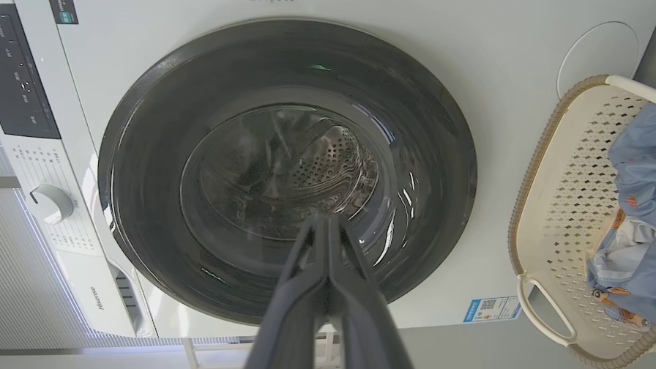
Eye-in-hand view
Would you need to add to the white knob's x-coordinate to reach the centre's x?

yes

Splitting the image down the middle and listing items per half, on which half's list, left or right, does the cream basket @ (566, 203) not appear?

left

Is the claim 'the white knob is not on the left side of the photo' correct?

no

